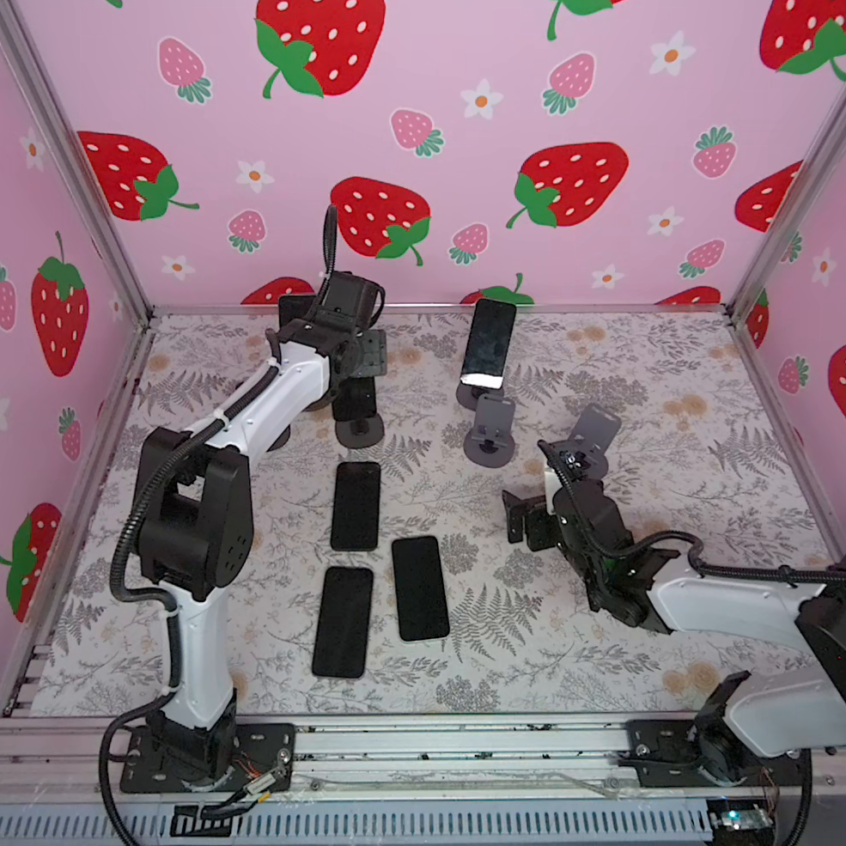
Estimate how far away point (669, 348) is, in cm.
118.0
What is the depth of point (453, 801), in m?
0.728
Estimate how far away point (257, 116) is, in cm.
96.4
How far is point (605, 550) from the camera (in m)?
0.675
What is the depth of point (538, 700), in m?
0.798
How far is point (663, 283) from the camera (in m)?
1.229
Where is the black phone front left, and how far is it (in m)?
(357, 491), 0.982 m
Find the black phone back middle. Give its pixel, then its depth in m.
(295, 307), 1.006 m
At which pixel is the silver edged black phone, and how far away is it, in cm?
(422, 610), 87.5 cm
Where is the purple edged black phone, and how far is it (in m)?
(345, 619), 0.863 m
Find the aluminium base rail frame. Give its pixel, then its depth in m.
(26, 781), 0.741 m
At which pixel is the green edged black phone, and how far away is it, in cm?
(486, 359), 103.7 cm
